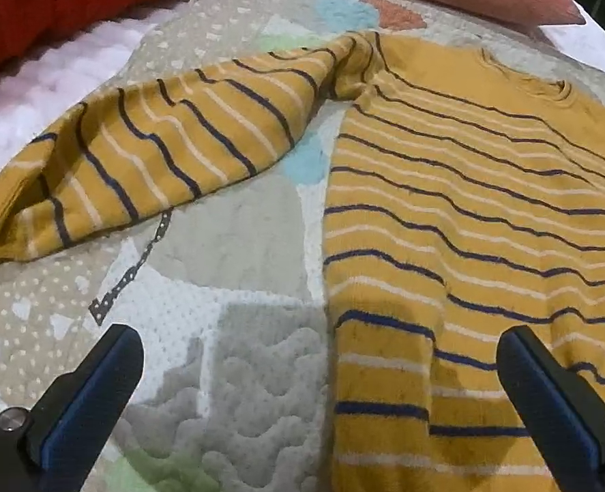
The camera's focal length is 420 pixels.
Q1. What's the camera's distance to point (493, 394)? Tell me briefly.
A1. The distance from the camera to point (493, 394) is 18.6 cm.

Q2. Camera distance of point (319, 160)? Tell me briefly.
A2. The distance between the lens and point (319, 160) is 30.0 cm.

Q3. For this image, determine the depth of point (258, 131). Tell me briefly.
A3. Along the camera's viewing axis, point (258, 131) is 27.8 cm out.

